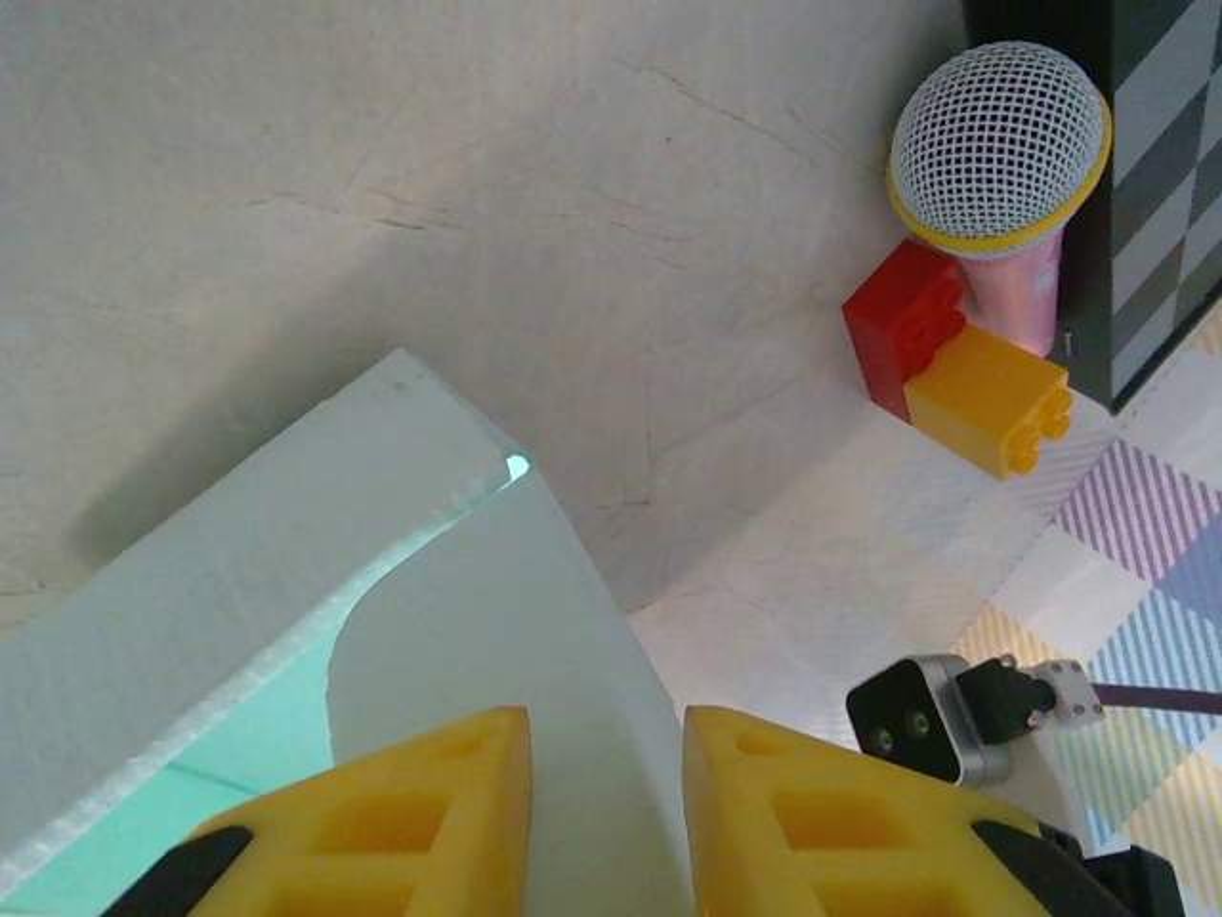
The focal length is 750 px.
<question>Determine the physical width of the yellow plastic brick located at (990, 400). (Unit: m)</question>
<answer>Approximately 0.047 meters.</answer>
<question>Tell me the distance from the viewpoint to the red plastic brick located at (902, 314). (Unit: m)</question>
<answer>Approximately 0.234 meters.</answer>
<question>Please tell me the depth of the yellow plastic brick located at (990, 400) as seen from the camera. (Unit: m)</question>
<answer>Approximately 0.241 meters.</answer>
